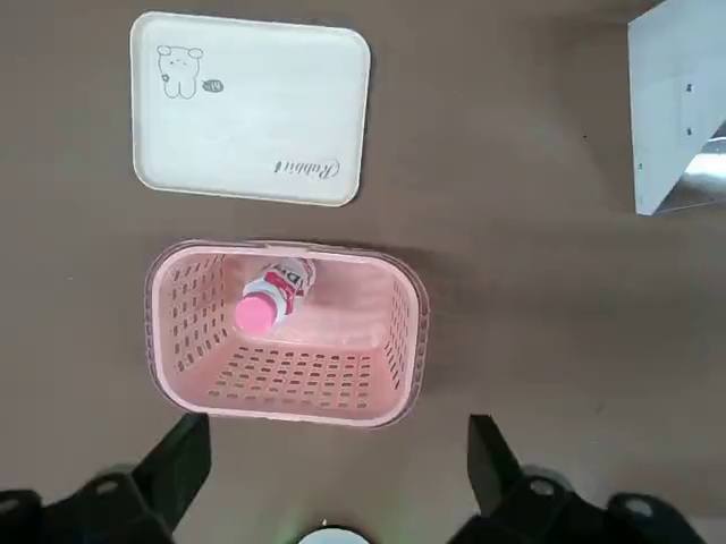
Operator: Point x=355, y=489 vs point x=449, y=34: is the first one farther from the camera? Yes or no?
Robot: Yes.
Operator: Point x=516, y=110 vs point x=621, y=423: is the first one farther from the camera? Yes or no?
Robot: No.
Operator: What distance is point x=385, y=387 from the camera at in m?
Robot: ~0.543 m.
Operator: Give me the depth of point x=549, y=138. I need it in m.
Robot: ~0.572 m.
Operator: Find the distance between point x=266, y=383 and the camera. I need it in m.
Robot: ~0.559 m.
